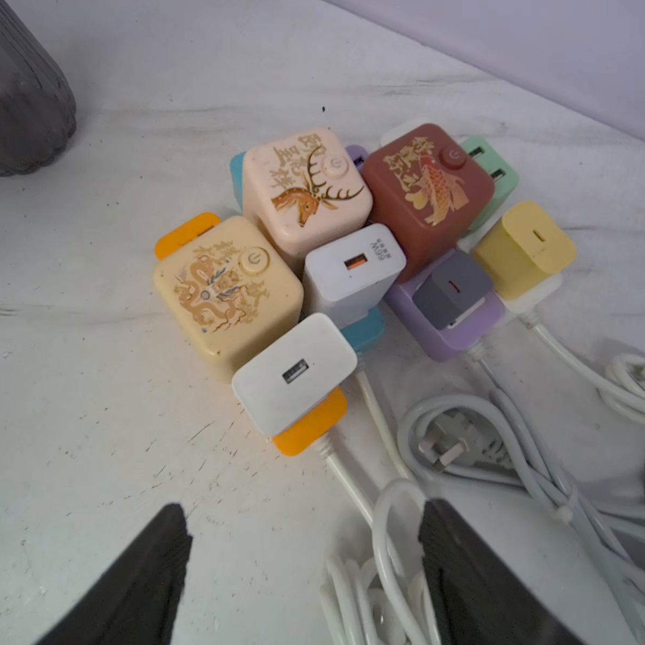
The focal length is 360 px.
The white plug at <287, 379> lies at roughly 16.3 centimetres from the camera.
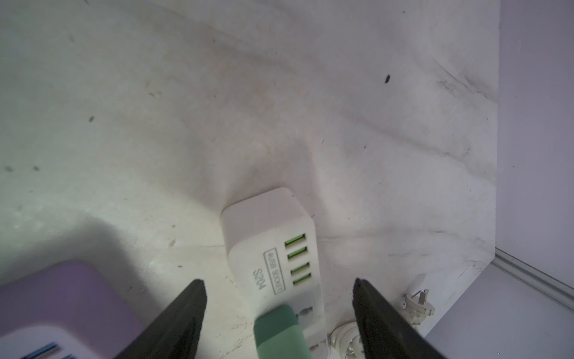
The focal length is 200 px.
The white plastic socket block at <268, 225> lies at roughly 10.7 centimetres from the camera.
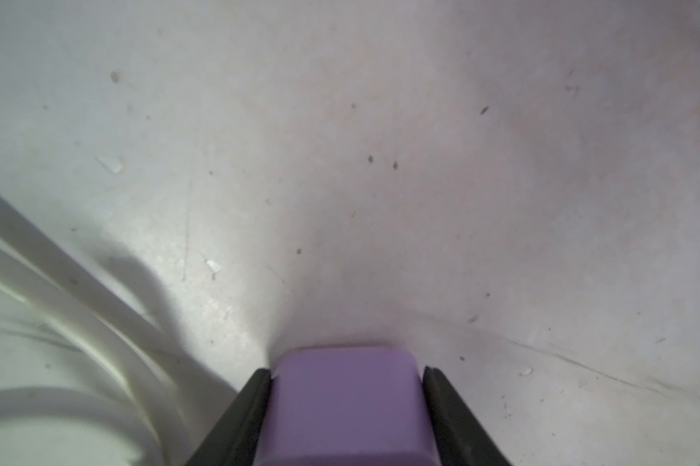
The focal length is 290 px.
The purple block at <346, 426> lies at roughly 7.4 centimetres from the camera.
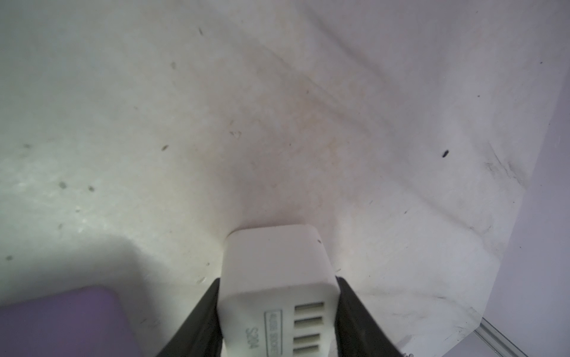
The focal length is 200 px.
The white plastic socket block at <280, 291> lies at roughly 7.2 centimetres from the camera.
